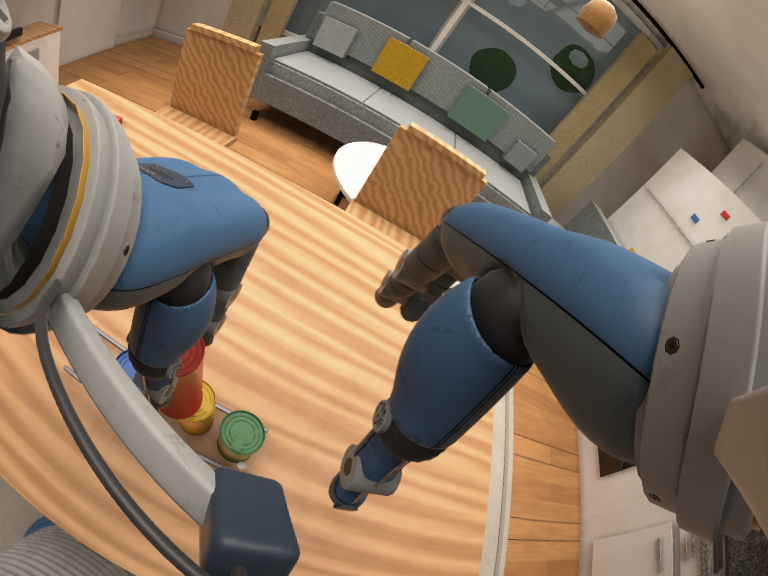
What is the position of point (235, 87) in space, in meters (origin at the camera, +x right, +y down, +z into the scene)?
(-0.635, -0.857, 1.144)

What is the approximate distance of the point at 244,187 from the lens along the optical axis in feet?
2.560

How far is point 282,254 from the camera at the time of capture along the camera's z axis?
28.42 inches

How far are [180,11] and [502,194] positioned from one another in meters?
4.029

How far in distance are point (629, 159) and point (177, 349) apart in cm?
394.8

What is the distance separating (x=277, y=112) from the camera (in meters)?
2.561

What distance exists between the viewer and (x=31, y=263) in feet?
0.175

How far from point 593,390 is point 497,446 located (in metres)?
1.875

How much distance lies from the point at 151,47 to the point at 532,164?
13.740ft

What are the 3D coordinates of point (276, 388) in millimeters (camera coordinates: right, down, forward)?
(-188, 176, 544)

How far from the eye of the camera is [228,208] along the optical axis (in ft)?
0.574

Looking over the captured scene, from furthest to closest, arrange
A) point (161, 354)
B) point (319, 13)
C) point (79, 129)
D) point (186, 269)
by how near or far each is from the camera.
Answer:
point (319, 13)
point (161, 354)
point (186, 269)
point (79, 129)

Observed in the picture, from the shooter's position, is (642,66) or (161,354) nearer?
(161,354)

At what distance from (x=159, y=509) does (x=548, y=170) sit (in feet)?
11.843

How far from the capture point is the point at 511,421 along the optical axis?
1.795 m

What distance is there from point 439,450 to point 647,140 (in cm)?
391.4

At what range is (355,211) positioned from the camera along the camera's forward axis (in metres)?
1.419

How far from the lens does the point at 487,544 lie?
4.064ft

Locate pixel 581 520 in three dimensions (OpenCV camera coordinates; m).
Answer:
(1.336, 1.572, 1.580)

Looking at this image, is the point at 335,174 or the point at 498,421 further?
the point at 498,421

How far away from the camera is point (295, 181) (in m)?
2.118

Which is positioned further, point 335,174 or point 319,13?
point 319,13

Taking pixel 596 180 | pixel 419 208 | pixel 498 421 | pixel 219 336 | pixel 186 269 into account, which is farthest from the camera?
pixel 596 180
